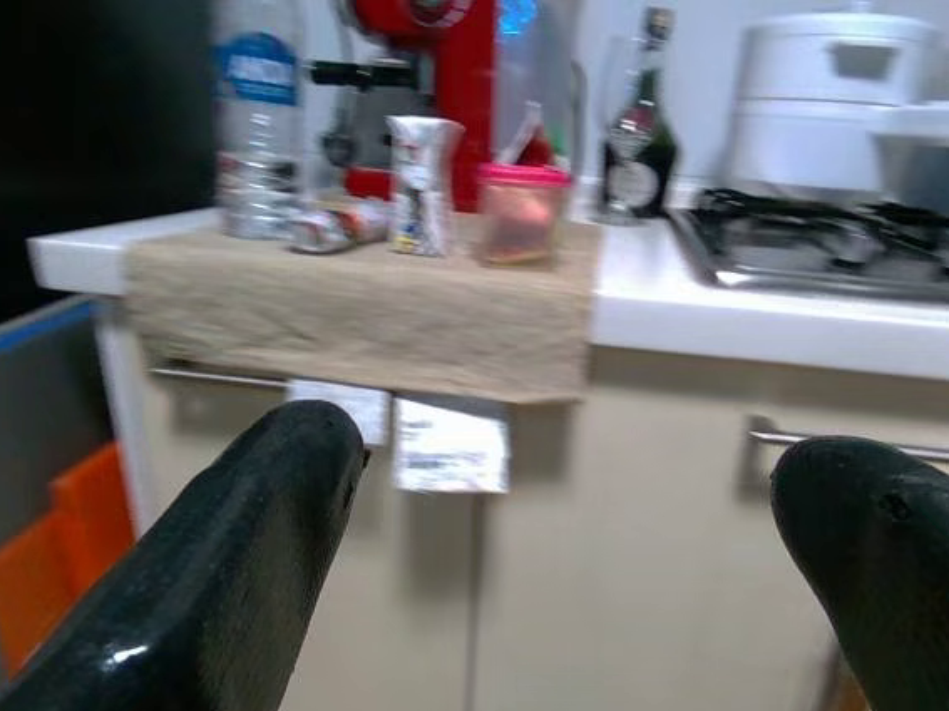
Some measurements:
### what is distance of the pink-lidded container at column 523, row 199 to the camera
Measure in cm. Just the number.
45.1

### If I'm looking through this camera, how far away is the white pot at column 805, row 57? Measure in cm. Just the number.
64.4

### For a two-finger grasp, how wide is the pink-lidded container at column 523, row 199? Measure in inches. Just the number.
2.1

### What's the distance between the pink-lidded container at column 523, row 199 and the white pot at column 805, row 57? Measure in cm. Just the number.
38.4

